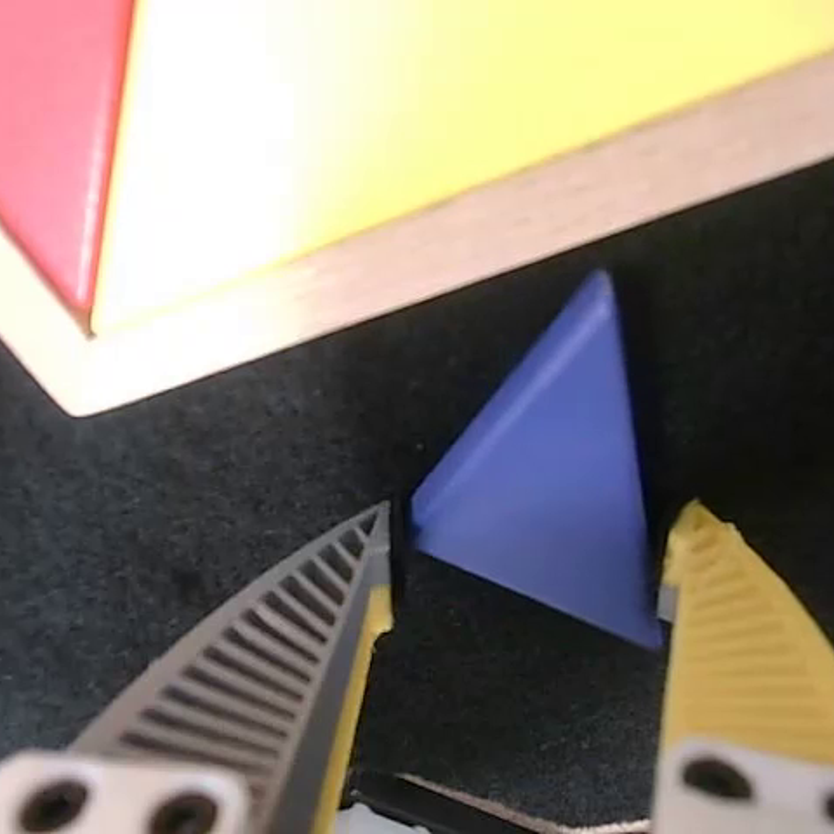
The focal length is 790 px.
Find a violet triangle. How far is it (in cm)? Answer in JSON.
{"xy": [549, 469], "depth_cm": 10.5}
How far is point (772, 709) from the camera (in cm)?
8.2
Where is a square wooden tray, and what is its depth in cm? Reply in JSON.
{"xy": [478, 235], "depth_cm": 8.6}
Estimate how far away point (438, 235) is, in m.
0.086
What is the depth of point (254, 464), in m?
0.115
